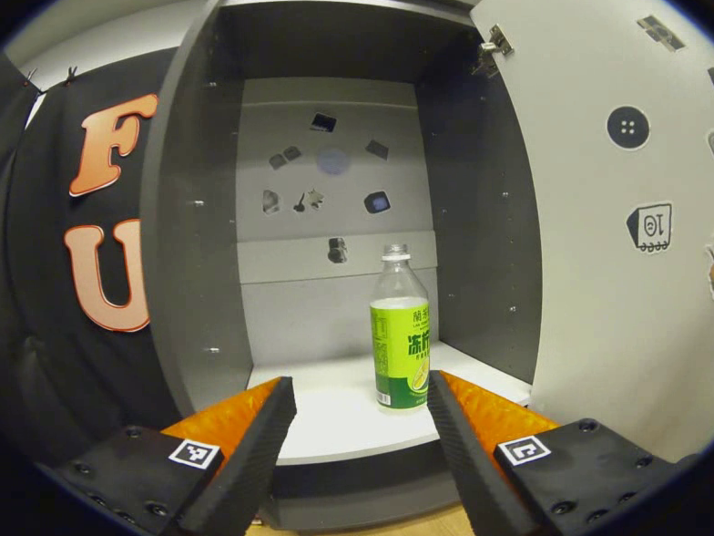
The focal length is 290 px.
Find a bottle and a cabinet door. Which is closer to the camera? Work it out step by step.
Bottle: at (401, 335), depth: about 27.5 cm
Cabinet door: at (597, 216), depth: about 18.8 cm
Compare the depths: 18.8 < 27.5
Closer to the camera: cabinet door
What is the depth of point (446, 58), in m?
0.40
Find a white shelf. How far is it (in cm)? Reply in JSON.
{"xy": [333, 427], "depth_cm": 25.8}
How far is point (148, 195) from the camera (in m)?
0.17
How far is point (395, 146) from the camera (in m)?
0.54
